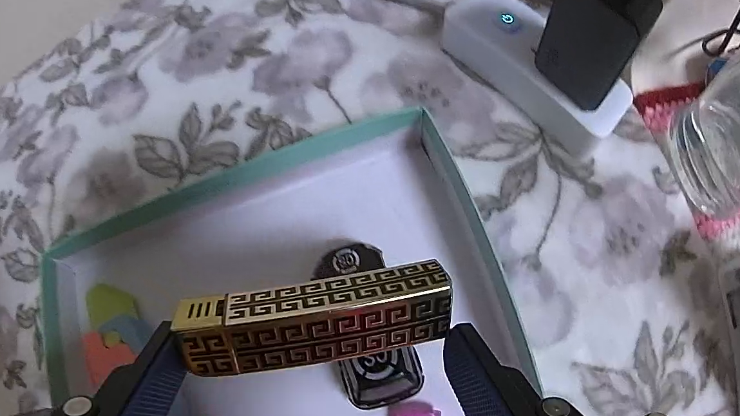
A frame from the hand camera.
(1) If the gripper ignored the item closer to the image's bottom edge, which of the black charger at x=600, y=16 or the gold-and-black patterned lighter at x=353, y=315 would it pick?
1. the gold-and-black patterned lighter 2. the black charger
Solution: 2.
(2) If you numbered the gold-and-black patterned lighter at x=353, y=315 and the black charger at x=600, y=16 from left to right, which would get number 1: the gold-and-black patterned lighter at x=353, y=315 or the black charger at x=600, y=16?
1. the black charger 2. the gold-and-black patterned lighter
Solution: 2.
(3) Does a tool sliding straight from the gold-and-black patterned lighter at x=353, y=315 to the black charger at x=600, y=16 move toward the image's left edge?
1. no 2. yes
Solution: 1.
